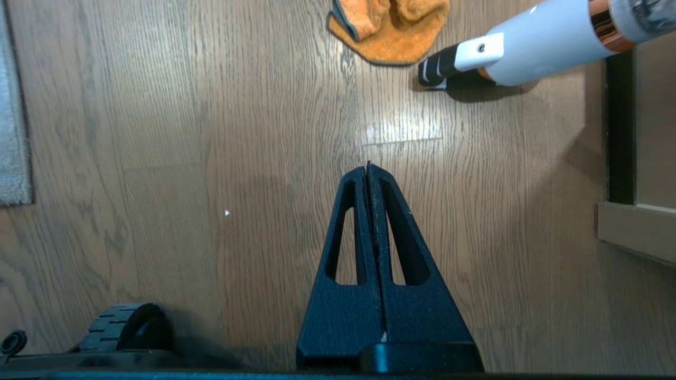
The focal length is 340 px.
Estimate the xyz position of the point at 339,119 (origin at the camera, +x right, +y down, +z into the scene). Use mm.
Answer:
(3, -111, 527)

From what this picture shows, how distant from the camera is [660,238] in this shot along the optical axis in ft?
1.399

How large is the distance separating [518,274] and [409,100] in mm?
334

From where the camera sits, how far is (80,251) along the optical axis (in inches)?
21.74

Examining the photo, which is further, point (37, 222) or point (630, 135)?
point (37, 222)

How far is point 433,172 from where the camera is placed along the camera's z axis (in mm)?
534

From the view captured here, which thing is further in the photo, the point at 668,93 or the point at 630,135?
the point at 630,135

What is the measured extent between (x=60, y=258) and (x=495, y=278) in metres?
0.714

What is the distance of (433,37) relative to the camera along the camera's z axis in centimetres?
50.5

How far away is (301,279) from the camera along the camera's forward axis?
1.797 ft

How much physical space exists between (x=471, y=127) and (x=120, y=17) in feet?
1.865

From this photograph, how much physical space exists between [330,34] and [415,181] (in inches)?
10.33

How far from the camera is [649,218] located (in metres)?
0.441

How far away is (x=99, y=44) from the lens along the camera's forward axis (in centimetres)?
52.3

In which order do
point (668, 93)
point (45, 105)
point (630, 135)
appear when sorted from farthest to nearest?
point (45, 105) → point (630, 135) → point (668, 93)

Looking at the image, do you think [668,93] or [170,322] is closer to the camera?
[668,93]

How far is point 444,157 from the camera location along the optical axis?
0.532m

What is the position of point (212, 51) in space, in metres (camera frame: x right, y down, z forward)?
(-0.193, -0.214, 0.521)

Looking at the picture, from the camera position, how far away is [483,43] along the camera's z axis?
0.393 m

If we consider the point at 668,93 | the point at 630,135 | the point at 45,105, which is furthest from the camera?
the point at 45,105

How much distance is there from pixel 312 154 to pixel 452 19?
0.298 metres

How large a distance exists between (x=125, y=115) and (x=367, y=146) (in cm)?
38.4

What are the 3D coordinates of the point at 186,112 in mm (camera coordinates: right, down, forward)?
(-235, -122, 530)
